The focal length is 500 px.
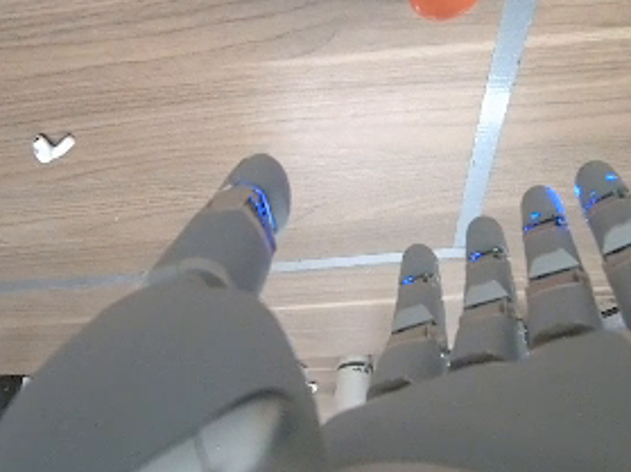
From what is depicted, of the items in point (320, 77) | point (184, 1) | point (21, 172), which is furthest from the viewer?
point (21, 172)

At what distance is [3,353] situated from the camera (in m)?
0.736

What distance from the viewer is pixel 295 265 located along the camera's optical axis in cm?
53.2

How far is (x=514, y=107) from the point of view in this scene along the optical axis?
34.8cm

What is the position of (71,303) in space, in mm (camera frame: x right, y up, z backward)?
(-286, -74, -601)

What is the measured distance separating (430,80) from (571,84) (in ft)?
0.315

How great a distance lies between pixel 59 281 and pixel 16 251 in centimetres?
5.9

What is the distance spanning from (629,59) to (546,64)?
2.09 inches

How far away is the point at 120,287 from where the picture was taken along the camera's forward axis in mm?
568

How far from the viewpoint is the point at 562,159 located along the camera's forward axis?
393 millimetres

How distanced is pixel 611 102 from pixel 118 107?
343mm

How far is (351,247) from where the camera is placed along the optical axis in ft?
1.646

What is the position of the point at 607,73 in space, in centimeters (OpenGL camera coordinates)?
(19.3, 9.9, -32.5)

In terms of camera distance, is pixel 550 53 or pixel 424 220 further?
pixel 424 220

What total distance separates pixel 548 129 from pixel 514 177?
0.176 feet

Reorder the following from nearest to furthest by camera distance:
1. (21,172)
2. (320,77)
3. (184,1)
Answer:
(184,1) < (320,77) < (21,172)

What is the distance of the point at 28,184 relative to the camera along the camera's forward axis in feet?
1.375

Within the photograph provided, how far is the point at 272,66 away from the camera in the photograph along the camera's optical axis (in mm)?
323

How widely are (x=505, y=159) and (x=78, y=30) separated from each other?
311 millimetres

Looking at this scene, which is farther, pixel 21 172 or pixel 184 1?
pixel 21 172

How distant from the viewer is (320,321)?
0.649 m

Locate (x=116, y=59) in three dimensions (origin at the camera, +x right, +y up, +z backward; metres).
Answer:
(-0.124, 0.102, -0.320)

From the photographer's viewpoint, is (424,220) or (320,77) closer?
(320,77)
